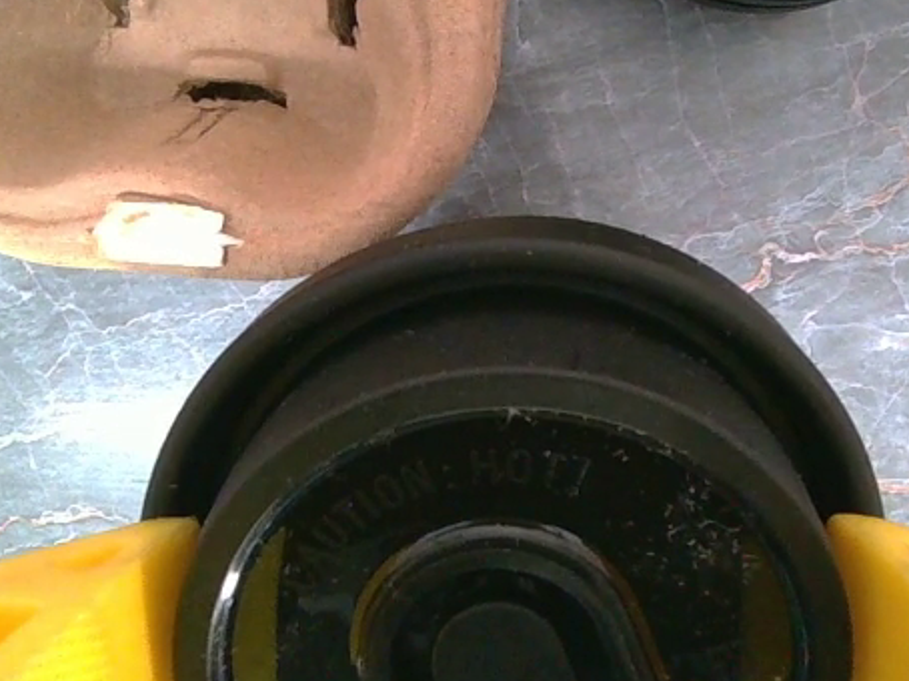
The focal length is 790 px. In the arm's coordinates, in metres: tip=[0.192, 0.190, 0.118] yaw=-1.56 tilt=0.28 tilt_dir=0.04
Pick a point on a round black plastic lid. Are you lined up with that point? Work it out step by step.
Round black plastic lid: pixel (525, 447)
Where the gripper would land: (513, 554)
Gap right in the image ≈ 0.001 m
Gap up in the image ≈ 0.021 m
Image right, in the arm's axes = (cos(yaw), sin(yaw)) = (cos(-1.56), sin(-1.56)) = (0.011, -1.000)
Image up, in the arm's axes = (-sin(yaw), cos(yaw)) = (1.000, 0.011)
Move = gap right × image right + gap up × image up = 0.001 × (0.011, -1.000) + 0.021 × (1.000, 0.011) = (0.021, -0.001) m
New position = tip + move = (0.192, 0.190) + (0.021, -0.001) = (0.213, 0.189) m
Length of the move = √(0.021² + (-0.001)²) = 0.021 m
Lined up (within 0.02 m)? 0.021 ≥ 0.02, so no
